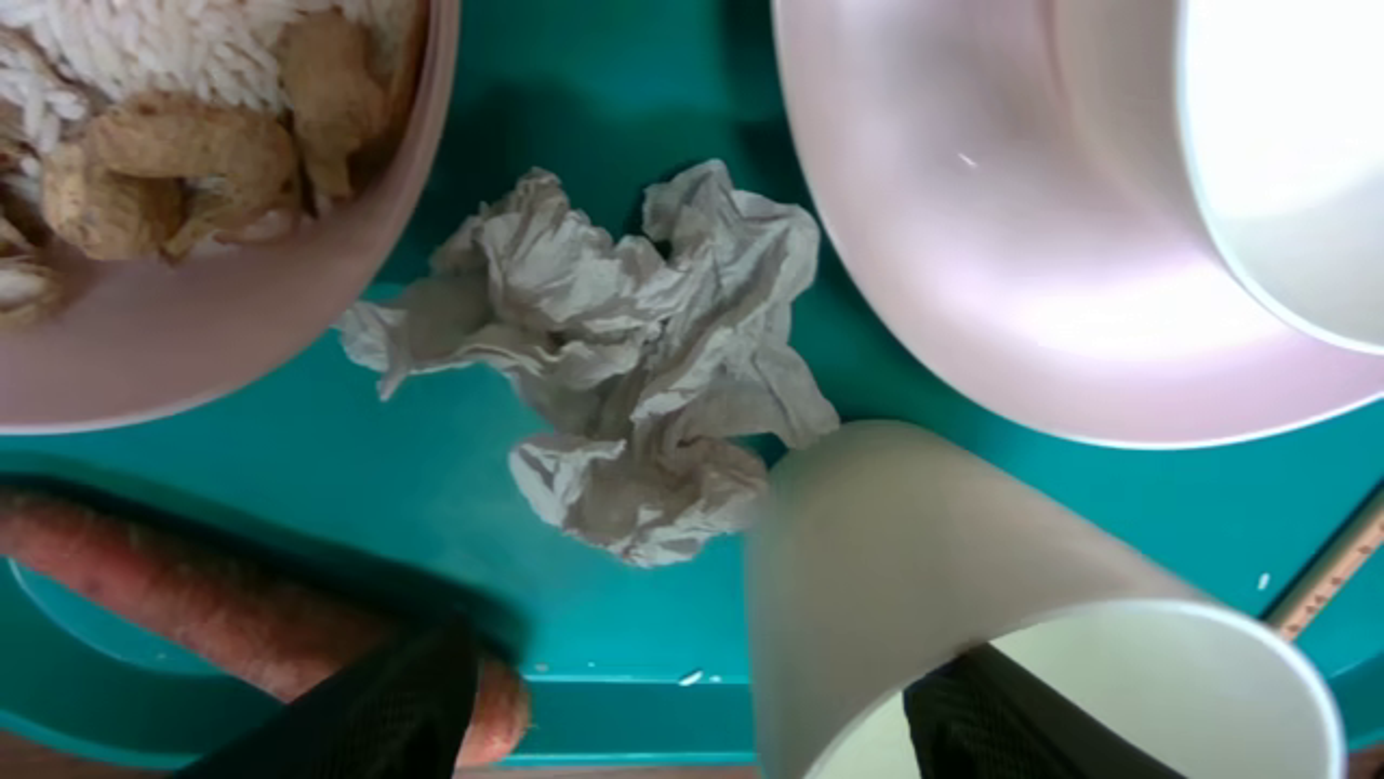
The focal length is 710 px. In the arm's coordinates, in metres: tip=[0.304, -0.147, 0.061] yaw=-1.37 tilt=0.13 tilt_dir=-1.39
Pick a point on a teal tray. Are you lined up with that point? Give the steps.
Teal tray: at (617, 89)
Where the gripper would land: (669, 519)
Gap right in the image ≈ -0.005 m
Gap up in the image ≈ 0.065 m
Image right, in the arm's axes = (cos(yaw), sin(yaw)) = (cos(-1.37), sin(-1.37)) = (0.199, -0.980)
Image up, in the arm's axes = (-sin(yaw), cos(yaw)) = (0.980, 0.199)
Move = gap right * image right + gap up * image up = -0.005 * (0.199, -0.980) + 0.065 * (0.980, 0.199) = (0.063, 0.018) m
Goal = tip + move = (0.304, -0.147) + (0.063, 0.018) = (0.367, -0.129) m
Length of the move = sqrt(0.063^2 + 0.018^2) = 0.066 m
Lined up (within 0.02 m)? 0.066 >= 0.02, so no
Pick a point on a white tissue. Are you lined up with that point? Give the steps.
White tissue: at (632, 336)
Where the gripper would land: (669, 519)
Gap right in the image ≈ -0.004 m
Gap up in the image ≈ 0.028 m
Image right, in the arm's axes = (cos(yaw), sin(yaw)) = (cos(-1.37), sin(-1.37)) = (0.199, -0.980)
Image up, in the arm's axes = (-sin(yaw), cos(yaw)) = (0.980, 0.199)
Move = gap right * image right + gap up * image up = -0.004 * (0.199, -0.980) + 0.028 * (0.980, 0.199) = (0.027, 0.009) m
Goal = tip + move = (0.304, -0.147) + (0.027, 0.009) = (0.331, -0.138) m
Length of the move = sqrt(0.027^2 + 0.009^2) = 0.028 m
Lined up (within 0.02 m)? 0.028 >= 0.02, so no
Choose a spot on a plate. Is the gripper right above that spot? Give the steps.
Plate: at (1054, 295)
Where the gripper would land: (669, 519)
Gap right in the image ≈ 0.084 m
Gap up in the image ≈ 0.027 m
Image right, in the arm's axes = (cos(yaw), sin(yaw)) = (cos(-1.37), sin(-1.37)) = (0.199, -0.980)
Image up, in the arm's axes = (-sin(yaw), cos(yaw)) = (0.980, 0.199)
Move = gap right * image right + gap up * image up = 0.084 * (0.199, -0.980) + 0.027 * (0.980, 0.199) = (0.043, -0.077) m
Goal = tip + move = (0.304, -0.147) + (0.043, -0.077) = (0.347, -0.224) m
Length of the move = sqrt(0.043^2 + (-0.077)^2) = 0.088 m
Lined up (within 0.02 m)? 0.088 >= 0.02, so no
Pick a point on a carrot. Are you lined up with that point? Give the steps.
Carrot: at (256, 624)
Where the gripper would land: (669, 519)
Gap right in the image ≈ -0.086 m
Gap up in the image ≈ -0.038 m
Image right, in the arm's axes = (cos(yaw), sin(yaw)) = (cos(-1.37), sin(-1.37)) = (0.199, -0.980)
Image up, in the arm's axes = (-sin(yaw), cos(yaw)) = (0.980, 0.199)
Move = gap right * image right + gap up * image up = -0.086 * (0.199, -0.980) + (-0.038) * (0.980, 0.199) = (-0.054, 0.077) m
Goal = tip + move = (0.304, -0.147) + (-0.054, 0.077) = (0.250, -0.070) m
Length of the move = sqrt((-0.054)^2 + 0.077^2) = 0.094 m
Lined up (within 0.02 m)? 0.094 >= 0.02, so no
